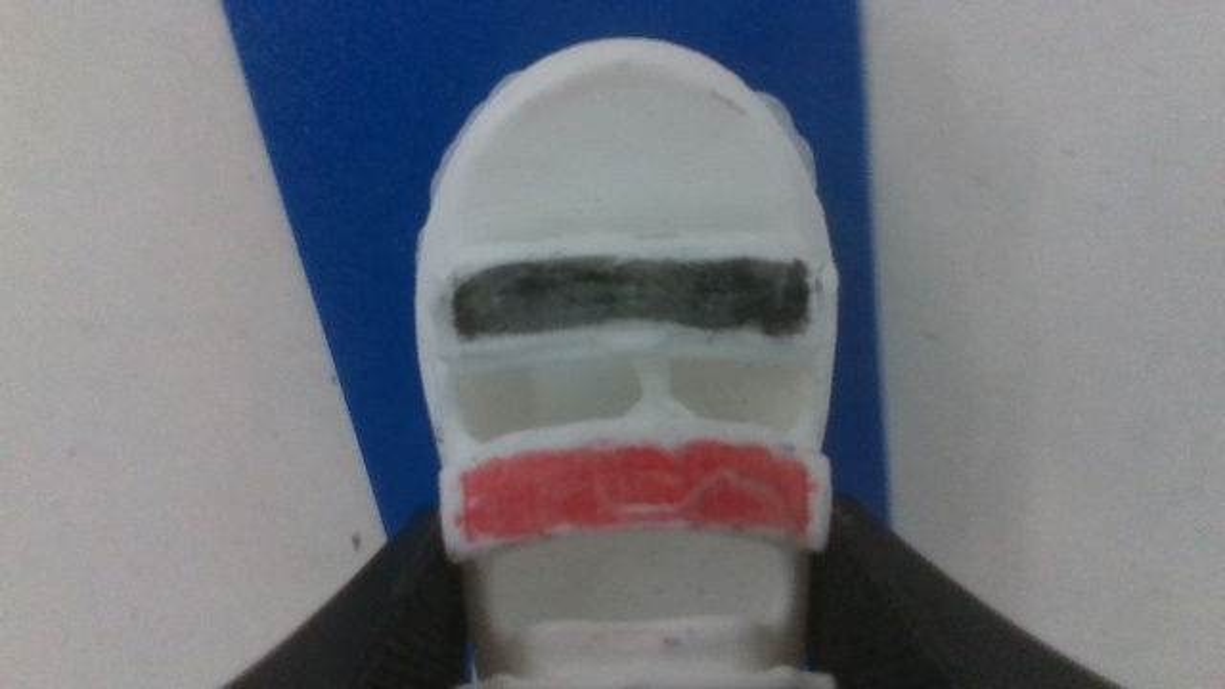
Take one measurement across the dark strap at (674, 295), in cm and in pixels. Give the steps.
True span ≈ 4.0 cm
Opposite edges: (448, 301), (810, 292)
Span in pixels = √((810 − 448)² + (301 − 292)²) = 362 px
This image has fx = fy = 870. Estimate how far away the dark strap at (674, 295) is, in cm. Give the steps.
Distance from the camera = focal length × true span / span in pixels = 870 × 4.0 / 362 = 9.6 cm
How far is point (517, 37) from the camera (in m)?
0.136
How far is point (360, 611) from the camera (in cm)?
8.9
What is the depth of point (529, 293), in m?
0.093
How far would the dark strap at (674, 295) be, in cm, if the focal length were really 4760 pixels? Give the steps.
Distance from the camera = focal length × true span / span in pixels = 4760 × 4.0 / 362 = 52.6 cm
